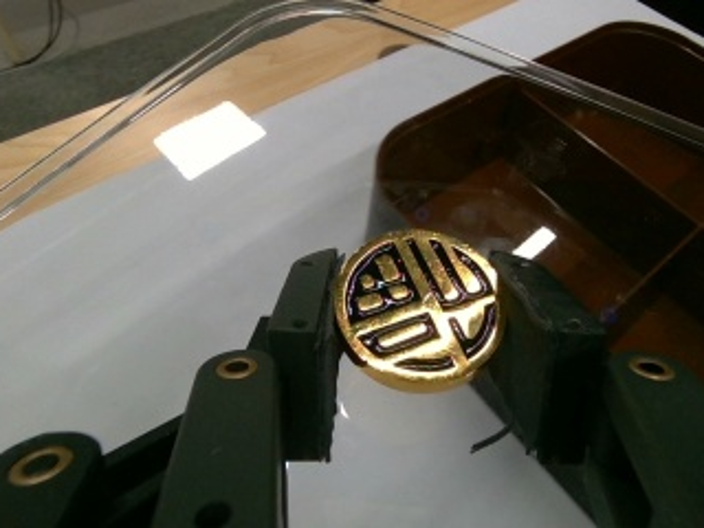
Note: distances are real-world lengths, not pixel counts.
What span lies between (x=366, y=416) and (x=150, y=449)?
0.16 metres

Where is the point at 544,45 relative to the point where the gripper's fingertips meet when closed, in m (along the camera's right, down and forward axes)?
(0.148, -0.192, 0.281)

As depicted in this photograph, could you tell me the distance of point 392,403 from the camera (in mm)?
224

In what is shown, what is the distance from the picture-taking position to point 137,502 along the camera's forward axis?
6.2cm

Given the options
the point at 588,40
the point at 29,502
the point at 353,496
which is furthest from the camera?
the point at 588,40

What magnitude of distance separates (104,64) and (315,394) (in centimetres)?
160.7

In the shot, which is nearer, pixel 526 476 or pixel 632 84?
pixel 526 476

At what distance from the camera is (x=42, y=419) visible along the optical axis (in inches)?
8.41

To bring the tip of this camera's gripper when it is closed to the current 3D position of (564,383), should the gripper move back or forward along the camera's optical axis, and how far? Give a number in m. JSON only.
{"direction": "back", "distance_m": 0.039}

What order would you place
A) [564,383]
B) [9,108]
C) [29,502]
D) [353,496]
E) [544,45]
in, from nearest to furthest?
1. [29,502]
2. [564,383]
3. [353,496]
4. [544,45]
5. [9,108]

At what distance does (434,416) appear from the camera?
0.22 m

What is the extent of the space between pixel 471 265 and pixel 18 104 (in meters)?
1.55

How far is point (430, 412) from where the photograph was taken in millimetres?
223

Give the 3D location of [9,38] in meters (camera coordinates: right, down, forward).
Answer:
(-0.898, -0.593, 1.286)

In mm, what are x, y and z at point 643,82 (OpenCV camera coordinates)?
(206, -129, 327)

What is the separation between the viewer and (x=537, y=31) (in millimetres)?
403

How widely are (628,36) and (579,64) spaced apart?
36mm

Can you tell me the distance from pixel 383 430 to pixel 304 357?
0.16m

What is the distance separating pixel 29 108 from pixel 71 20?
0.28 meters

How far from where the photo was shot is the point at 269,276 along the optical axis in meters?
0.26

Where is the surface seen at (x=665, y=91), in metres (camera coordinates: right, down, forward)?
(0.217, -0.120, 0.320)

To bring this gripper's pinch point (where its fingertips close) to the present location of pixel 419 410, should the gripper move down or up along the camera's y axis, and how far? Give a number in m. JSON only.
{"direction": "down", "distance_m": 0.061}

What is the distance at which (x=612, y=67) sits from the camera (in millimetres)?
328

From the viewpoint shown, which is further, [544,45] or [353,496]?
[544,45]

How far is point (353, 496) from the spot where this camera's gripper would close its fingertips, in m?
0.13

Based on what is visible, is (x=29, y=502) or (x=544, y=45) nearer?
(x=29, y=502)

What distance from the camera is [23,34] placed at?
4.271ft
